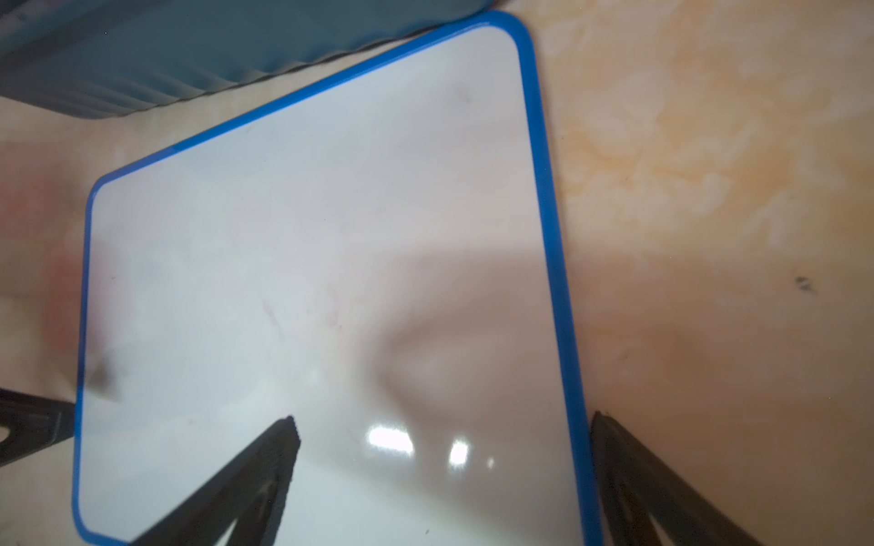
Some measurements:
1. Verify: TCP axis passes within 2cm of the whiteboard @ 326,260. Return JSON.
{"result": false}
